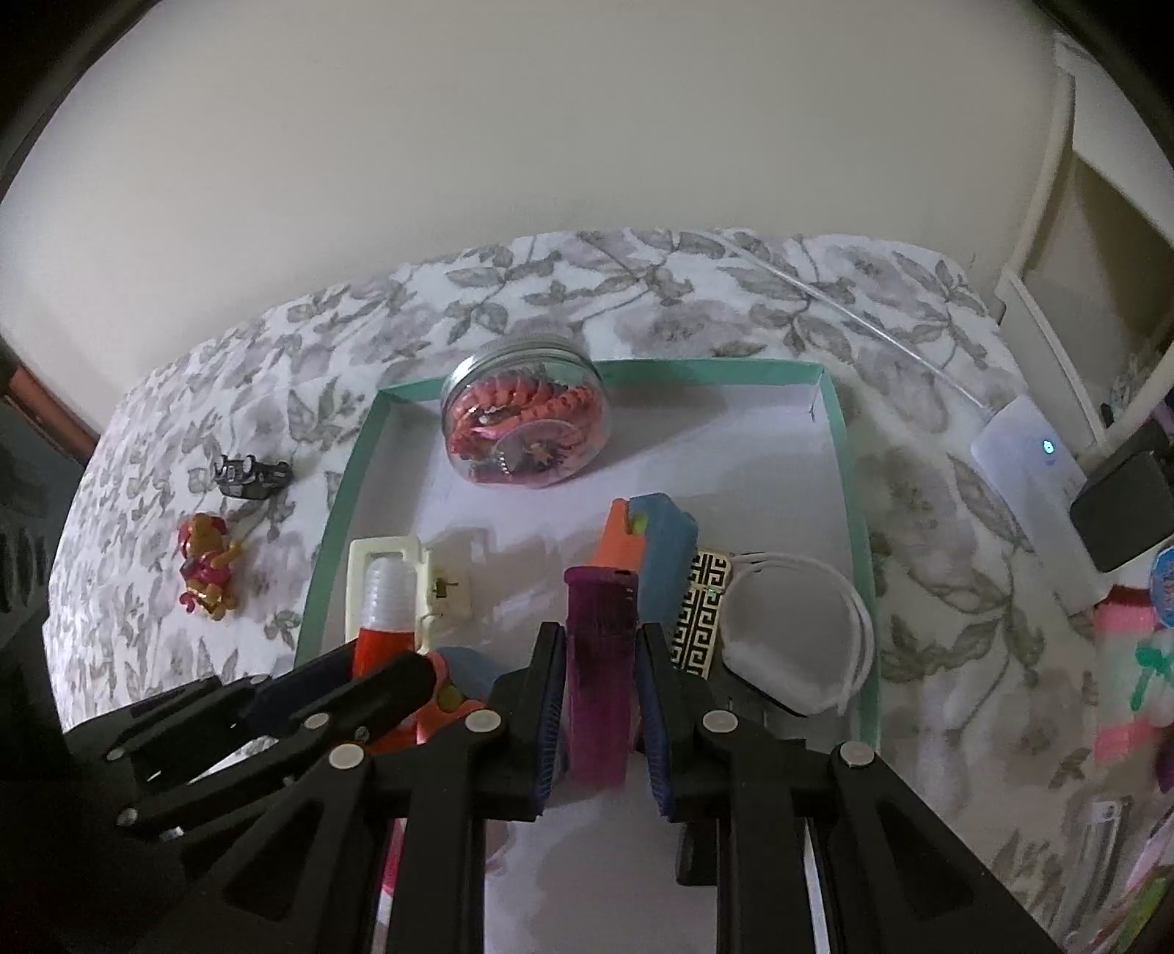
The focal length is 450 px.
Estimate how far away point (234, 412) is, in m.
0.311
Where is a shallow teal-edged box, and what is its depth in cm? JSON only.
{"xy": [703, 372], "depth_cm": 20.0}
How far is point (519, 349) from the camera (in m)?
0.159
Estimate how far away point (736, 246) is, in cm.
27.3
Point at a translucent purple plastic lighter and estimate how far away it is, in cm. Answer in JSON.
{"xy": [601, 597], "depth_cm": 12.1}
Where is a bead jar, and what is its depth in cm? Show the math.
Position in the image: (523, 409)
Edges: (441, 415), (610, 408)
Apparent span = √((610 − 441)² + (415 − 408)²) = 169 px
Actual span ≈ 6.8 cm
Distance = focal length × actual span / apparent span = 450 × 6.8 / 169 = 18.1 cm
